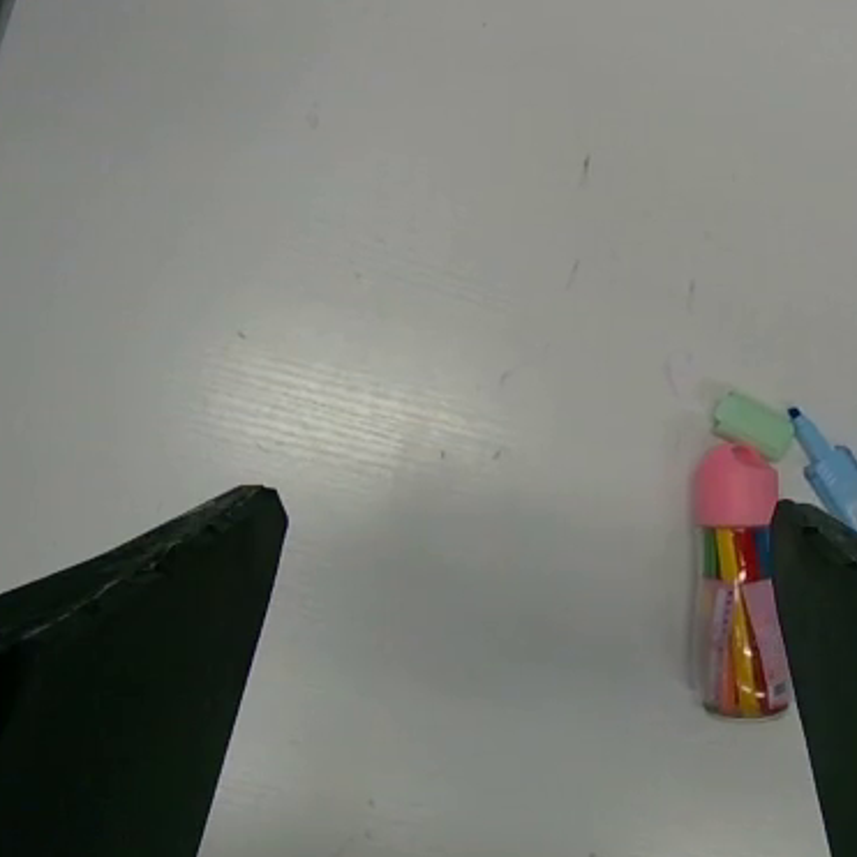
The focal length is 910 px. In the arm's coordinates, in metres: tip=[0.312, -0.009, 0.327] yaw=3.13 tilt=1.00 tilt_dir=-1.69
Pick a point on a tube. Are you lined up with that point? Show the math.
Tube: at (738, 590)
Where the gripper would land if it went straight down: (447, 512)
Error right in the image: about 0.139 m
Error up in the image: about -0.037 m
Image right, in the arm's axes = (cos(yaw), sin(yaw)) = (cos(3.13), sin(3.13)) = (-1.000, 0.012)
Image up, in the arm's axes = (-sin(yaw), cos(yaw)) = (-0.012, -1.000)
Move = error right * image right + error up * image up = 0.139 * (-1.000, 0.012) + (-0.037) * (-0.012, -1.000) = (-0.139, 0.039) m
Goal = tip + move = (0.312, -0.009) + (-0.139, 0.039) = (0.173, 0.030) m
Length of the move = sqrt((-0.139)^2 + 0.039^2) = 0.144 m
Lined up (within 0.02 m)? 0.144 >= 0.02, so no
